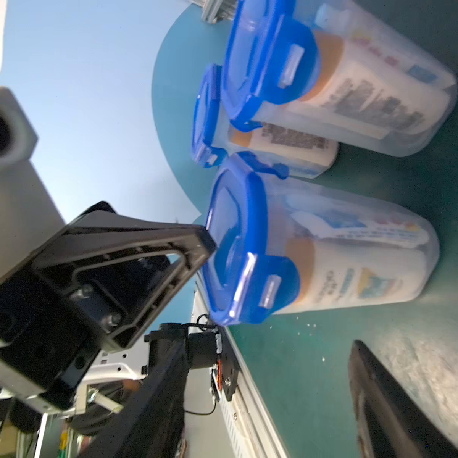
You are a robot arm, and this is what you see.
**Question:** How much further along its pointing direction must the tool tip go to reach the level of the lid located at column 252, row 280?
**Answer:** 28 mm

